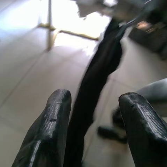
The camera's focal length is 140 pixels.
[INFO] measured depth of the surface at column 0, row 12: 1.22 m.
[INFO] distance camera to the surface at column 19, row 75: 0.96 m.
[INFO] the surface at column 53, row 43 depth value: 1.13 m.
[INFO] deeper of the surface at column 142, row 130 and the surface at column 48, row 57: The surface at column 48, row 57.
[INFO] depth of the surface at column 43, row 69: 1.01 m.
